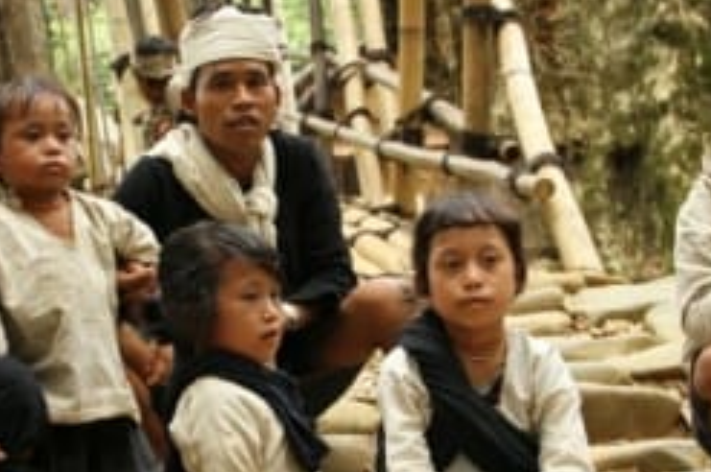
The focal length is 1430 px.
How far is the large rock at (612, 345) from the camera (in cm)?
500.0
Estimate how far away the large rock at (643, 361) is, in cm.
462.1
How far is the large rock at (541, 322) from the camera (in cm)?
541.8
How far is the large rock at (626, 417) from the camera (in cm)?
436.7
